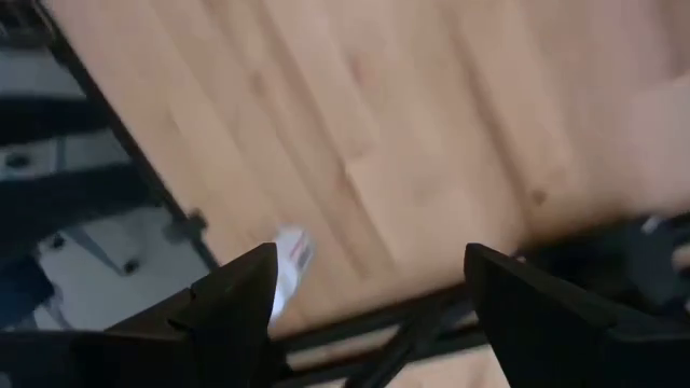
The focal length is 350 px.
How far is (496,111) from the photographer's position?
0.970 ft

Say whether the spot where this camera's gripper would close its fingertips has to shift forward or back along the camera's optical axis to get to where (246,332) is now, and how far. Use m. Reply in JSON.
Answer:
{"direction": "back", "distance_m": 0.029}

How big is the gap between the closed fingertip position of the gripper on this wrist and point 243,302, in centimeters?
4.6

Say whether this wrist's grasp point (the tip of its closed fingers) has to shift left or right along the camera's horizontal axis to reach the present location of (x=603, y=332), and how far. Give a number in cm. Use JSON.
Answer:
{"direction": "right", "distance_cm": 3.3}

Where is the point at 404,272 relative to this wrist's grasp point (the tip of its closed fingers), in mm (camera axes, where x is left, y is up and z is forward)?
(-57, -62, 263)

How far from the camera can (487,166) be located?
1.031 feet

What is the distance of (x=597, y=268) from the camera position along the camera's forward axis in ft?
0.949

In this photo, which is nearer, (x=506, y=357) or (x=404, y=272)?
(x=506, y=357)

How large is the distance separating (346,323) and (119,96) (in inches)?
13.83

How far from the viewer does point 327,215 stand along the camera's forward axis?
1.196 ft

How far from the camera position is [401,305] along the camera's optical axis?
15.13 inches

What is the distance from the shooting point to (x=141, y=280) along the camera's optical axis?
4.655 ft

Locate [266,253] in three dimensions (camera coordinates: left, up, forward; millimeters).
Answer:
(20, -16, 95)

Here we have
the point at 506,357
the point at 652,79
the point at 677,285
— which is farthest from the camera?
the point at 677,285

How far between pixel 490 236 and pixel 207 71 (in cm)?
31.6

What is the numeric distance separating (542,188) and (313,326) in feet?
0.970

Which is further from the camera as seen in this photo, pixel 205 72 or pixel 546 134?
pixel 205 72

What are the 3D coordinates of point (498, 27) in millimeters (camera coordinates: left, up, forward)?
(-124, 134, 273)

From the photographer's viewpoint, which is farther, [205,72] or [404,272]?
[404,272]

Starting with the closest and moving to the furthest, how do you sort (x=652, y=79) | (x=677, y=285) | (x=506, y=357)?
(x=506, y=357)
(x=652, y=79)
(x=677, y=285)

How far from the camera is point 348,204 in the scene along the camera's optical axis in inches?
13.98

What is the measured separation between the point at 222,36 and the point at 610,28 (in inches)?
12.51

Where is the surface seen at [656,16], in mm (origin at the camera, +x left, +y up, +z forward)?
(-229, 131, 252)

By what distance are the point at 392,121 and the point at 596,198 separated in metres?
0.194

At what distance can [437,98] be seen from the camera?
301 mm

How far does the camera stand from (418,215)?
0.345 m

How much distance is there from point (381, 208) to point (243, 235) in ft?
0.530
